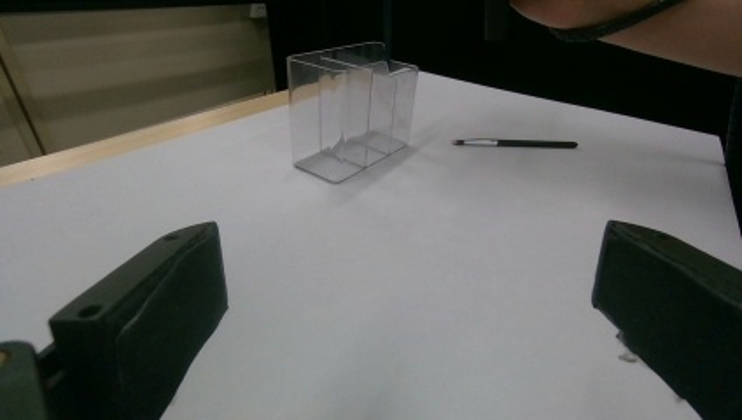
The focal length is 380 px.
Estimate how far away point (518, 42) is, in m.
0.822
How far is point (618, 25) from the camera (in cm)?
32.1
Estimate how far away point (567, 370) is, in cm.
19.7
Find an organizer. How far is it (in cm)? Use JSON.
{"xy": [350, 88], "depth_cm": 30.5}
